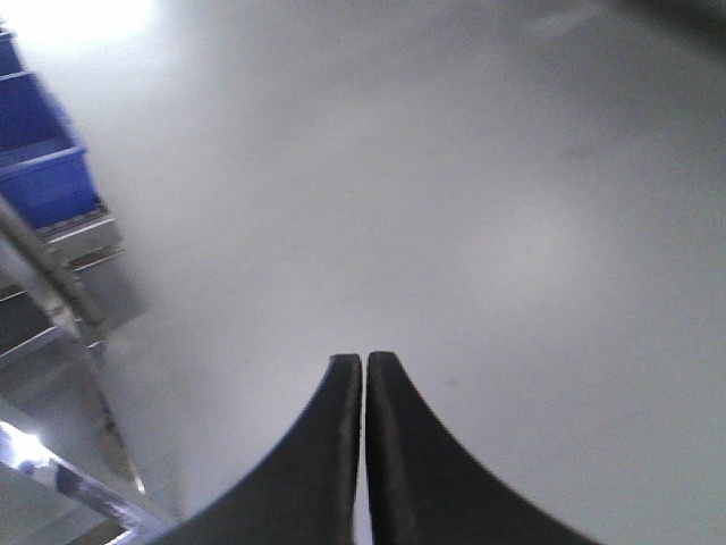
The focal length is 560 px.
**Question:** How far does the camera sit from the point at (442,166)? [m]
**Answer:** About 1.60 metres

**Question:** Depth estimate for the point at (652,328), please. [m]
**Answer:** About 1.22 metres

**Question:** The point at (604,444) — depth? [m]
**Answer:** About 1.08 metres

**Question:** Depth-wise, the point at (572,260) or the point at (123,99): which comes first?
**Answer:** The point at (572,260)

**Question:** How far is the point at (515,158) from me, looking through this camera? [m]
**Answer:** About 1.60 metres

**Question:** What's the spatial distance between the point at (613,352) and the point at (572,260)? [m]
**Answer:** About 0.25 metres

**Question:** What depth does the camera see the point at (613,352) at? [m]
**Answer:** About 1.19 metres

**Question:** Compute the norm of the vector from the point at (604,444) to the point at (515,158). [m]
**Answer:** About 0.82 metres

